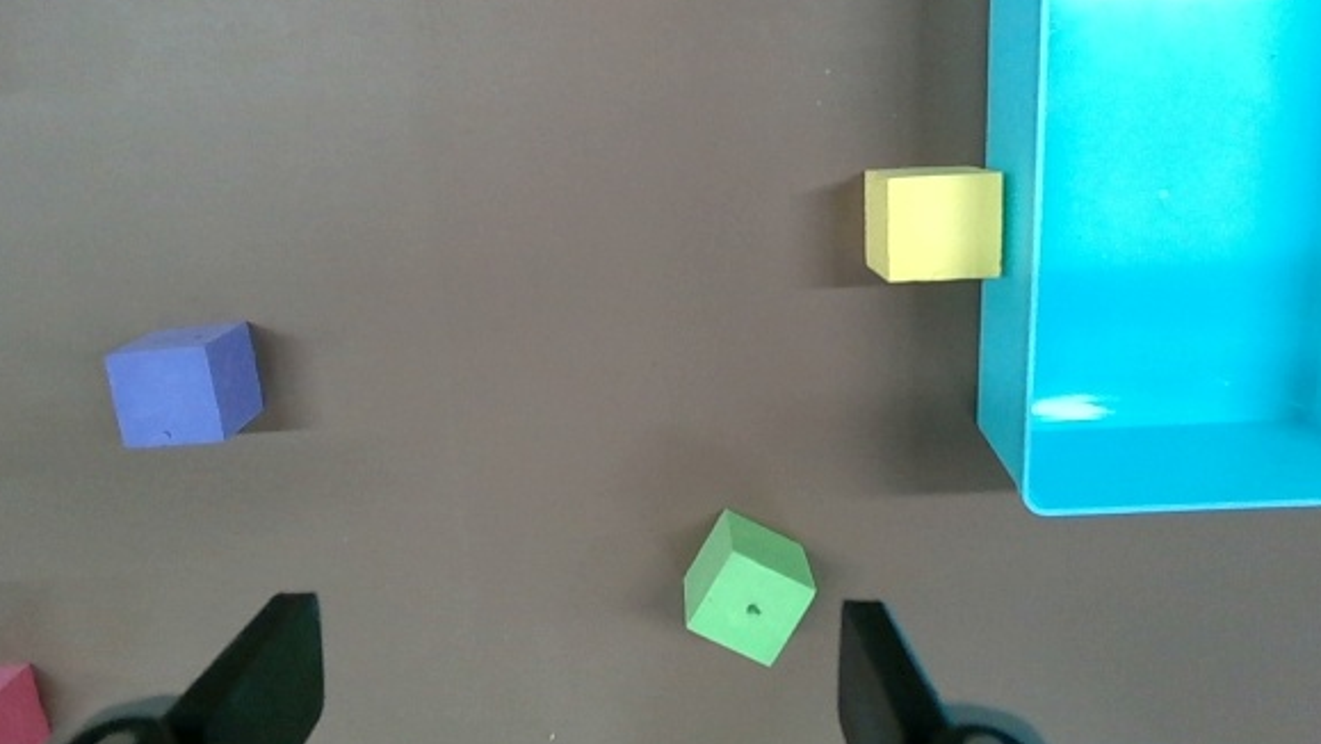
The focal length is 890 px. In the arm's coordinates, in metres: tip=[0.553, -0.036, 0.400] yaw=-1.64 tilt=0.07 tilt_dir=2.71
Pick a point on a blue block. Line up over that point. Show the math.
Blue block: at (181, 384)
Spot straight below the gripper: (639, 276)
Gap right in the picture ≈ -0.272 m
Gap up in the picture ≈ -0.054 m
Picture right, in the arm's axes = (cos(yaw), sin(yaw)) = (cos(-1.64), sin(-1.64)) = (-0.069, -0.998)
Picture up, in the arm's axes = (-sin(yaw), cos(yaw)) = (0.998, -0.069)
Move = gap right · picture right + gap up · picture up = -0.272 · (-0.069, -0.998) + (-0.054) · (0.998, -0.069) = (-0.035, 0.275) m
Target = tip + move = (0.553, -0.036) + (-0.035, 0.275) = (0.518, 0.239) m
Length of the move = √((-0.035)² + 0.275²) = 0.277 m
Lined up before the move (within 0.02 m)? 0.277 ≥ 0.02, so no
